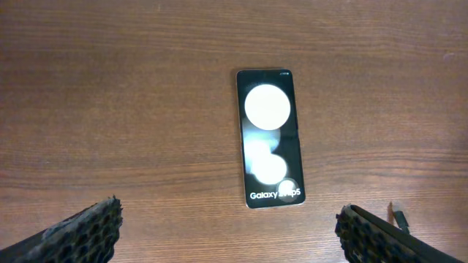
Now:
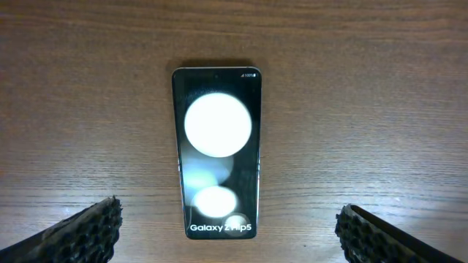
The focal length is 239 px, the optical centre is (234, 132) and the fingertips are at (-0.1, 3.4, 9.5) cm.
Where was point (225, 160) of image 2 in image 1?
[274, 132]
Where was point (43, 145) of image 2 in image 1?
[134, 129]
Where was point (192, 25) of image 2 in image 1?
[246, 49]
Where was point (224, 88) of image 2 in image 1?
[270, 82]
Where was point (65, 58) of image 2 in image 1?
[164, 68]
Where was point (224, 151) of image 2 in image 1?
[272, 125]
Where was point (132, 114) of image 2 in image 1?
[206, 103]
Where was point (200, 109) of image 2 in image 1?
[255, 95]
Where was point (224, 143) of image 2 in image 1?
[272, 118]
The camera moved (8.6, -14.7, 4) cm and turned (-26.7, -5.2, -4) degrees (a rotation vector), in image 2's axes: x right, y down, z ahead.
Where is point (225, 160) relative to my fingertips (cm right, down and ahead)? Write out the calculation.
In image 1: (274, 132)
Lens distortion: small
With the camera's turn undone = (274, 132) rotated by (26.7, 5.2, 4) degrees = (307, 15)
Parallax in y = 15 − 160 = -145 px
Pixels from centre = 15 − 132 = -117 px
Depth = (focal length × move down − pixels from centre × move ahead) / parallax = (239 × (-14.7) − (-117) × 4) / (-145) = (-3513.3 − (-468)) / (-145) = -3045.3 / (-145) = 21.0 cm
Right of the camera = (x − centre x) × depth / focal length = (225 − 234) × 21.0 / 239 = -0.8 cm
Down from the camera = (y − centre y) × depth / focal length = (160 − 132) × 21.0 / 239 = 2.5 cm
From the fingertips = (right, down, depth) − fingertips = (-0.8, 2.5, 21.0) − (-0.1, 3.4, 9.5) = (-0.7, -0.9, 11.5) cm
Between the fingers? no
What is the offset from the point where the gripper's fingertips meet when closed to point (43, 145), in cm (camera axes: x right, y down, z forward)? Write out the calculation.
In image 1: (134, 129)
Lens distortion: small
With the camera's turn undone = (134, 129) rotated by (26.7, 5.2, 4) degrees = (152, 3)
Parallax in y = 3 − 145 = -142 px
Pixels from centre = 3 − 132 = -129 px
Depth = (focal length × move down − pixels from centre × move ahead) / parallax = (239 × (-14.7) − (-129) × 4) / (-142) = (-3513.3 − (-516)) / (-142) = -2997.3 / (-142) = 21.1 cm
Right of the camera ≈ -17.1 cm
Down from the camera ≈ 1.2 cm
From the fingertips = (right, down, depth) − fingertips = (-17.1, 1.2, 21.1) − (-0.1, 3.4, 9.5) = (-17.0, -2.2, 11.6) cm
Between the fingers? no
